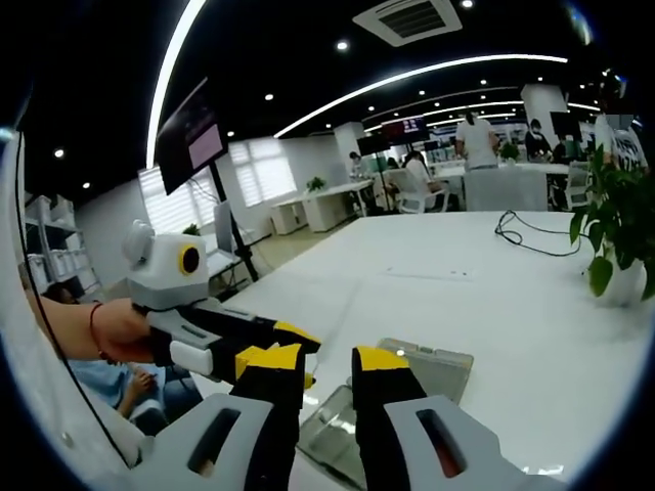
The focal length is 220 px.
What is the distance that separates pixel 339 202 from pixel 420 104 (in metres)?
3.596

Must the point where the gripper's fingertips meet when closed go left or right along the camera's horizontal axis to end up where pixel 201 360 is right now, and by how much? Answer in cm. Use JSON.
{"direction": "left", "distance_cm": 8.5}

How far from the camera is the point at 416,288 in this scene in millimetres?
500

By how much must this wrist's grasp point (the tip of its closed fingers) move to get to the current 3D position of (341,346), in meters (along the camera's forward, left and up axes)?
(0.273, -0.022, -0.127)

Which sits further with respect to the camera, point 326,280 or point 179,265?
point 326,280

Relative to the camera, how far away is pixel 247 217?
16.205ft

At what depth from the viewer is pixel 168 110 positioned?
79.88 inches

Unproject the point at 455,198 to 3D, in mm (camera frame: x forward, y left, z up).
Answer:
(2085, -1434, 580)

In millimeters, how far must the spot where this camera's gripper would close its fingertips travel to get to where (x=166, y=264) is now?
142

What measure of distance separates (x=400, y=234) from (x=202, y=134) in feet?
2.952

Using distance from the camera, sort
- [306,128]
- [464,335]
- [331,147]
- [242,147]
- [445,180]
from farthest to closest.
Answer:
1. [331,147]
2. [306,128]
3. [242,147]
4. [445,180]
5. [464,335]

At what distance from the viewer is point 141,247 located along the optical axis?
12.8 centimetres

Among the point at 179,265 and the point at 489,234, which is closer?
the point at 179,265

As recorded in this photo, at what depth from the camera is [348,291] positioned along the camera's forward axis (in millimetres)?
589

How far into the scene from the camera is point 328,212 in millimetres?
4160

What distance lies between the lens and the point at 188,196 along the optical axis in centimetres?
405.5

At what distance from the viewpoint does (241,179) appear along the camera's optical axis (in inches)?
188.14

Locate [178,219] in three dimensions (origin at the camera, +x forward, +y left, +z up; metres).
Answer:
(3.921, 3.289, 0.687)

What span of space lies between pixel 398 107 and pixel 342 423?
6.133 meters

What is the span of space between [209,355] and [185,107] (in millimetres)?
982

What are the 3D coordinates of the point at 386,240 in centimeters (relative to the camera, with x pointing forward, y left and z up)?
(85.5, -23.5, 3.9)

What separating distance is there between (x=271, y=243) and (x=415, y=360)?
14.941 feet

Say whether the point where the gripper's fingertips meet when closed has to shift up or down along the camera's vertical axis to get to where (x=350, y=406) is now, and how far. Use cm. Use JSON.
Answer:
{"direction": "down", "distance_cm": 17.2}

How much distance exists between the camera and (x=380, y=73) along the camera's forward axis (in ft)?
9.484

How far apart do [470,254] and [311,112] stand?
524.2 cm

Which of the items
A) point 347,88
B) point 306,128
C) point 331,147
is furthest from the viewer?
point 331,147
